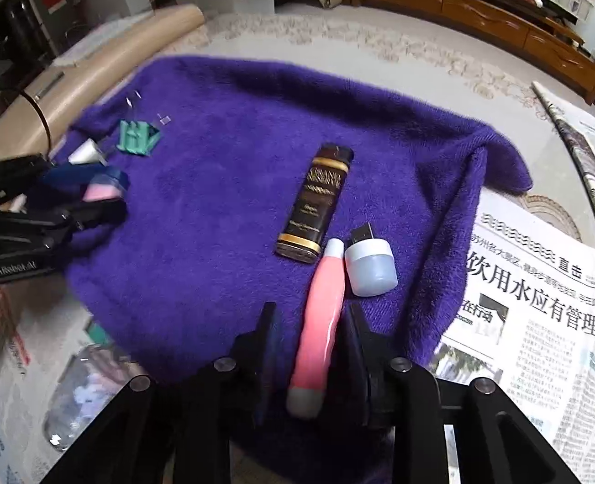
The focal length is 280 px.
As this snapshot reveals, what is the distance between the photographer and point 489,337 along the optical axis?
0.121 metres

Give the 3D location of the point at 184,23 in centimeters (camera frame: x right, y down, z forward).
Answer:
(-20.1, -37.5, 34.8)

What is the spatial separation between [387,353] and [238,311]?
8.2cm

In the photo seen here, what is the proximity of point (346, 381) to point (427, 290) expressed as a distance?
5.6 cm

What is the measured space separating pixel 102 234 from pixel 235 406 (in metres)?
0.174

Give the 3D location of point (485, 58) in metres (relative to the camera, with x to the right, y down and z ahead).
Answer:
(0.995, -0.993, 1.015)

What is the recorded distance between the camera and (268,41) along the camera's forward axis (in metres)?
0.295

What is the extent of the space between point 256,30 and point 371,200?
342mm

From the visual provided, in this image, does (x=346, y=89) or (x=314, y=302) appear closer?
(x=314, y=302)

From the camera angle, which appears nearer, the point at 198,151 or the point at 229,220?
the point at 229,220

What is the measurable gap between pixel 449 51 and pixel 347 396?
0.391m

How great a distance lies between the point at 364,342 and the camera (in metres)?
0.091

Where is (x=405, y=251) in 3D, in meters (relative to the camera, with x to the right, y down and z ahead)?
(0.059, 0.005, 0.145)

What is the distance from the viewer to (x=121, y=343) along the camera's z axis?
10.7 centimetres

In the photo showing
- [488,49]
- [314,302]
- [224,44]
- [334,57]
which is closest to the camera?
[314,302]

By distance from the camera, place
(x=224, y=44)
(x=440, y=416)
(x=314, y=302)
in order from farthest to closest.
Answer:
(x=224, y=44) > (x=314, y=302) > (x=440, y=416)

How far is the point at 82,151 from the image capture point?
186 millimetres

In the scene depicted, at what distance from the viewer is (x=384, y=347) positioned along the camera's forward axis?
0.088m

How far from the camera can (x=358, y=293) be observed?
0.423 ft

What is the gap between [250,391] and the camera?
0.241ft

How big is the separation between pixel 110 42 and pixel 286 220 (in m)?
0.507

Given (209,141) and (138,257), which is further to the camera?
(209,141)

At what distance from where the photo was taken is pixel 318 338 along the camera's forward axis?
0.118m
